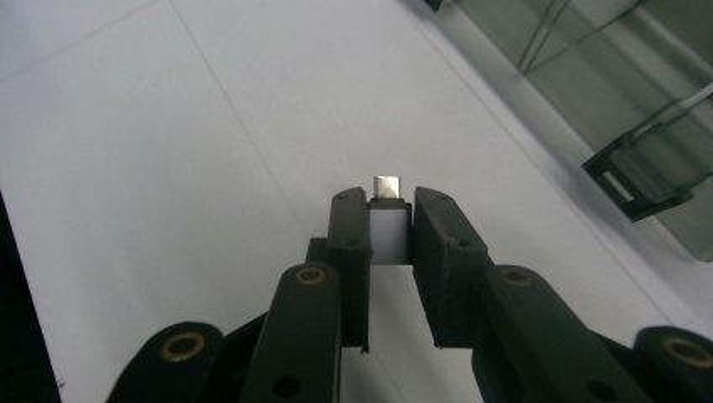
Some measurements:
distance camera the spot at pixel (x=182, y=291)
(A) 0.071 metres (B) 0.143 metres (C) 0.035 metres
(B) 0.143 metres

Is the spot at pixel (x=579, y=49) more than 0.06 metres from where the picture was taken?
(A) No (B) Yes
(B) Yes

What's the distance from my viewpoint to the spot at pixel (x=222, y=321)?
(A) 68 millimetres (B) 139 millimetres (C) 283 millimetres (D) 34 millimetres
(B) 139 millimetres

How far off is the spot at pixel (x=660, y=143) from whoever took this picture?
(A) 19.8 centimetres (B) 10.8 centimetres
(B) 10.8 centimetres

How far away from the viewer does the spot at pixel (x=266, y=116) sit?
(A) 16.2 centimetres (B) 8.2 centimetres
(A) 16.2 centimetres

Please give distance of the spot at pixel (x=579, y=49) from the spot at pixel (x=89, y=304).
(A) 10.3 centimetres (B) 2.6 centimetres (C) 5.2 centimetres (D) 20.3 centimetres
(D) 20.3 centimetres

